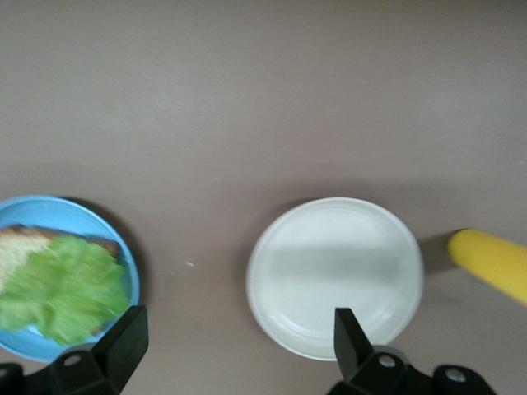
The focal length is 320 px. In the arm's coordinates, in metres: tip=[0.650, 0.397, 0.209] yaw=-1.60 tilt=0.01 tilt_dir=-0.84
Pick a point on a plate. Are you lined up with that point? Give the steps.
Plate: at (335, 253)
Where the gripper would land: (253, 229)
Gap right in the image ~ 0.096 m
Gap up in the image ~ -0.028 m
Image right, in the arm's axes = (cos(yaw), sin(yaw)) = (cos(-1.60), sin(-1.60)) = (-0.029, -1.000)
Image up, in the arm's axes = (-sin(yaw), cos(yaw)) = (1.000, -0.029)
Move = gap right * image right + gap up * image up = 0.096 * (-0.029, -1.000) + (-0.028) * (1.000, -0.029) = (-0.031, -0.095) m
Goal = tip + move = (0.650, 0.397) + (-0.031, -0.095) = (0.619, 0.302) m
Length of the move = sqrt((-0.031)**2 + (-0.095)**2) = 0.100 m
Lined up (within 0.02 m)? 0.100 >= 0.02, so no
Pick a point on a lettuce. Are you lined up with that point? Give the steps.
Lettuce: at (67, 291)
Where the gripper would land: (253, 229)
Gap right in the image ~ -0.201 m
Gap up in the image ~ -0.057 m
Image right, in the arm's axes = (cos(yaw), sin(yaw)) = (cos(-1.60), sin(-1.60)) = (-0.029, -1.000)
Image up, in the arm's axes = (-sin(yaw), cos(yaw)) = (1.000, -0.029)
Move = gap right * image right + gap up * image up = -0.201 * (-0.029, -1.000) + (-0.057) * (1.000, -0.029) = (-0.051, 0.203) m
Goal = tip + move = (0.650, 0.397) + (-0.051, 0.203) = (0.599, 0.600) m
Length of the move = sqrt((-0.051)**2 + 0.203**2) = 0.209 m
Lined up (within 0.02 m)? 0.209 >= 0.02, so no
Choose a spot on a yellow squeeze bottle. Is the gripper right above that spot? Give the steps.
Yellow squeeze bottle: at (496, 259)
Where the gripper would land: (253, 229)
Gap right in the image ~ 0.241 m
Gap up in the image ~ -0.020 m
Image right, in the arm's axes = (cos(yaw), sin(yaw)) = (cos(-1.60), sin(-1.60)) = (-0.029, -1.000)
Image up, in the arm's axes = (-sin(yaw), cos(yaw)) = (1.000, -0.029)
Move = gap right * image right + gap up * image up = 0.241 * (-0.029, -1.000) + (-0.020) * (1.000, -0.029) = (-0.027, -0.240) m
Goal = tip + move = (0.650, 0.397) + (-0.027, -0.240) = (0.623, 0.157) m
Length of the move = sqrt((-0.027)**2 + (-0.240)**2) = 0.242 m
Lined up (within 0.02 m)? 0.242 >= 0.02, so no
